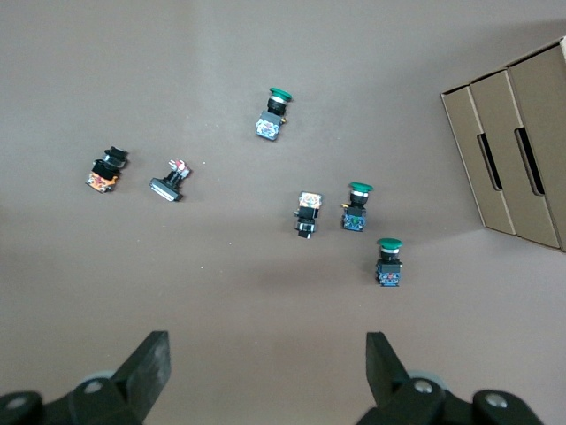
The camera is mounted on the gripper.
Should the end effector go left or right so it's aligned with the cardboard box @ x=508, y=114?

I'm going with right.

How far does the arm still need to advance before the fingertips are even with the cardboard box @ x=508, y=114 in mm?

Looks like 273 mm.

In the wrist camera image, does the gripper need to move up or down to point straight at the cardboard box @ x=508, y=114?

Move up in the image.

